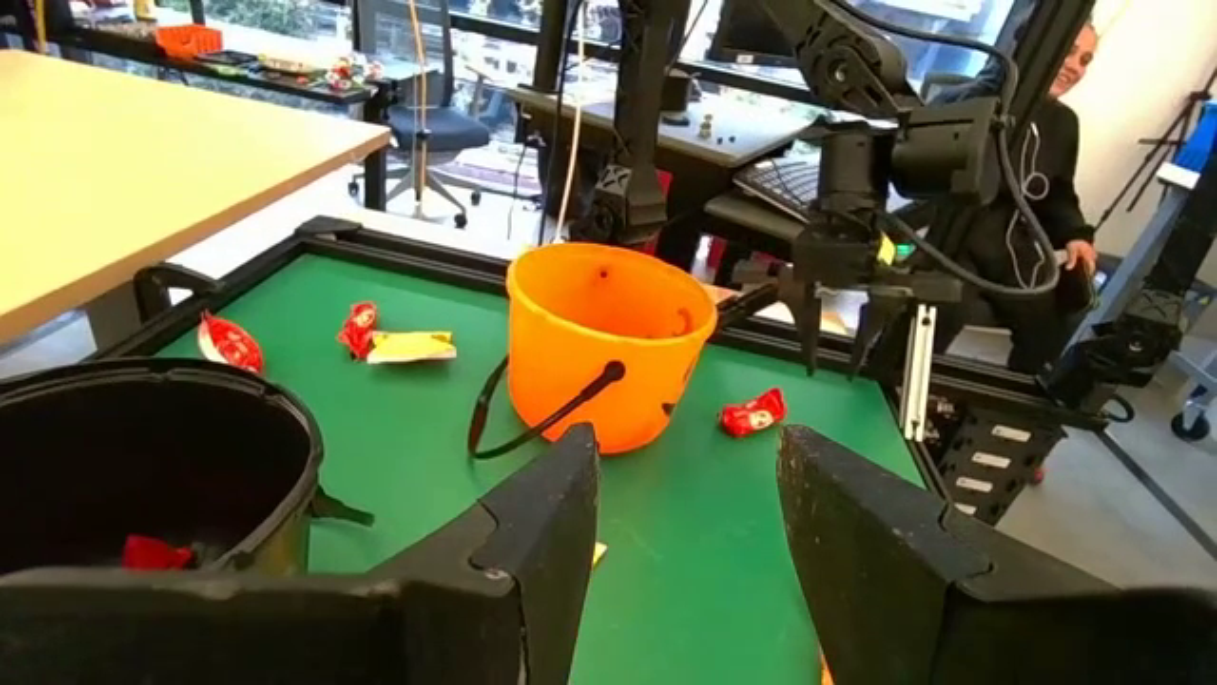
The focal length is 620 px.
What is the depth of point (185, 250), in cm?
69.2
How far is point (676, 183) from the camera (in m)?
1.057
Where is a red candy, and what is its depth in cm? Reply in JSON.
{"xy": [750, 417], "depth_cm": 59.5}
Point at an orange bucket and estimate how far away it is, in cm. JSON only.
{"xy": [605, 305], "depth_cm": 61.6}
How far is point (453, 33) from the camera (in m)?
3.147
